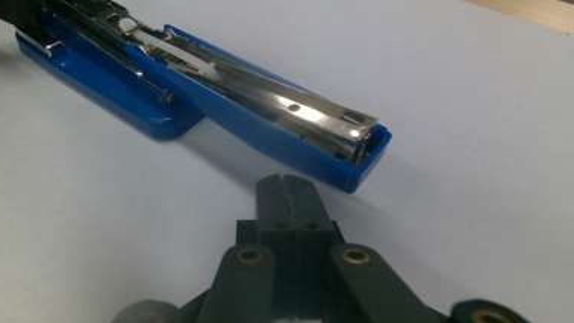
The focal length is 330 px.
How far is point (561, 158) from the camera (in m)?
0.15
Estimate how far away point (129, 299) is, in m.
0.11
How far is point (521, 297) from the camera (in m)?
0.11
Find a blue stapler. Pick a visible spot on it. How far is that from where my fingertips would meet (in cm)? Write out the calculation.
Where the fingertips would meet: pixel (278, 200), depth ≈ 11.2 cm
Blue stapler: pixel (158, 76), depth ≈ 14.2 cm
Forward = object depth - fingertip depth = 14.2 - 11.2 = 3.0 cm
Right of the fingertips ≈ -4.9 cm
Down from the fingertips ≈ -5.2 cm
Straight-line distance = sqrt(forward^2 + right^2 + down^2) = sqrt(3.0^2 + (-4.9)^2 + (-5.2)^2) = 7.7 cm
